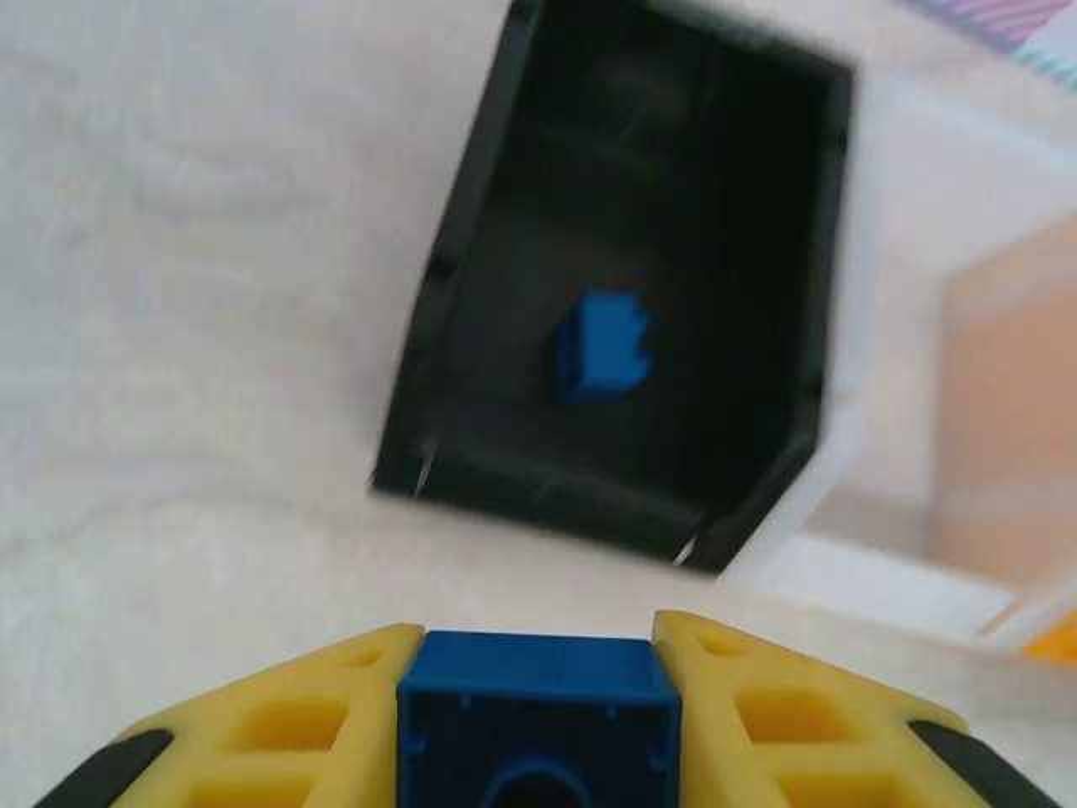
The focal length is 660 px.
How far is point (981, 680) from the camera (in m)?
0.271
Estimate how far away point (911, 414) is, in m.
0.290
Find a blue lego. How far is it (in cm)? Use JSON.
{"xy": [539, 726], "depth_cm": 7.2}
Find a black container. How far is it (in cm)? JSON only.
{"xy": [490, 337], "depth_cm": 25.2}
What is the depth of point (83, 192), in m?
0.233
